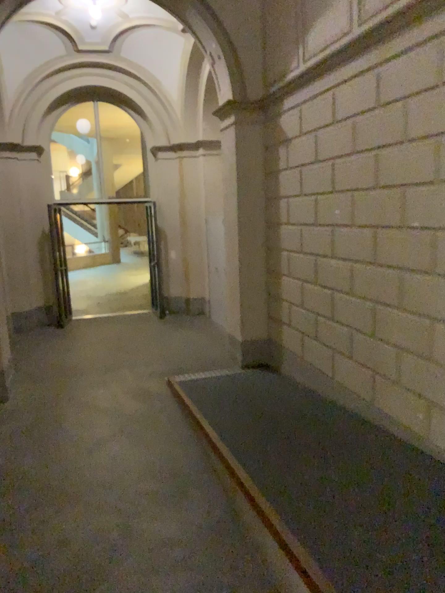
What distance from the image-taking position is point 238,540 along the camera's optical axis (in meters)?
2.91

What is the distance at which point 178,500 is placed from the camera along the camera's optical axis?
3332 millimetres

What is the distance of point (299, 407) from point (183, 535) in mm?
1745

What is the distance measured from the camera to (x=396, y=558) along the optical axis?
2209 millimetres

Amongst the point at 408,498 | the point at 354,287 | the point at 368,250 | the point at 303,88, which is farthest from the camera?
the point at 303,88

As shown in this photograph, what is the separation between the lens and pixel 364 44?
3600mm

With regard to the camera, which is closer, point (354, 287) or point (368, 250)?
point (368, 250)

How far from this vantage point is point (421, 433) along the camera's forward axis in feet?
10.9

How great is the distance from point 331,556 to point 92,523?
1596 millimetres

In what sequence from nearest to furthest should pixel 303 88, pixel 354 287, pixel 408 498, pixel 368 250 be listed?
pixel 408 498
pixel 368 250
pixel 354 287
pixel 303 88

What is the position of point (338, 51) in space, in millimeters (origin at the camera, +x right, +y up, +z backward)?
(907, 1925, -3924)

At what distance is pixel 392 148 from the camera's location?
11.1ft

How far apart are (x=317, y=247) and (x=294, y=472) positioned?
2.23m

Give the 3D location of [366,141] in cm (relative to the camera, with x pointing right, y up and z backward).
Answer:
(105, 113, -367)

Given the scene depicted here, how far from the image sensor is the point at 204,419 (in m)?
4.04

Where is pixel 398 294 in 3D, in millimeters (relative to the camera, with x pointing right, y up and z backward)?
(1215, 4, -3447)

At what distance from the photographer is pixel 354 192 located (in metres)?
3.90

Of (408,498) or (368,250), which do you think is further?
(368,250)

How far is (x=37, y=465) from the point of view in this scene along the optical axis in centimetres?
385

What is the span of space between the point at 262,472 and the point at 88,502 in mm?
1204

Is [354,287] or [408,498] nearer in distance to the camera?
[408,498]

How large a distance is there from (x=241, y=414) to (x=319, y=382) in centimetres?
97

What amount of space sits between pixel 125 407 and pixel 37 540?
77.2 inches
